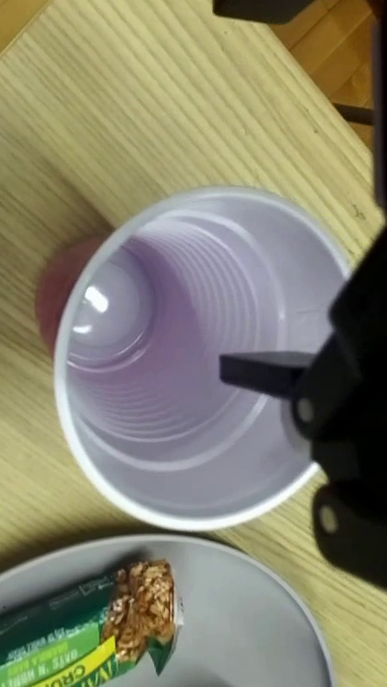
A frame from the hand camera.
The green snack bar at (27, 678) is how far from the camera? 25.4 cm
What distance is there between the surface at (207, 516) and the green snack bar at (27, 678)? 13.9 cm
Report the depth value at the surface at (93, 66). 24.8 cm
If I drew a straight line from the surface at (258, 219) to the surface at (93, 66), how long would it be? 12.3 cm
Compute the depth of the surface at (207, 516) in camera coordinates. 17.1 cm
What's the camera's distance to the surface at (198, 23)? 26.4 cm
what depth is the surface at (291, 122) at 29.3 cm
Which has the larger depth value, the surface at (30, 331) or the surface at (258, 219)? The surface at (30, 331)
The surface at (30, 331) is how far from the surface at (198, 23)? 15.4 cm
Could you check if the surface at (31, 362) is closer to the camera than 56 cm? Yes
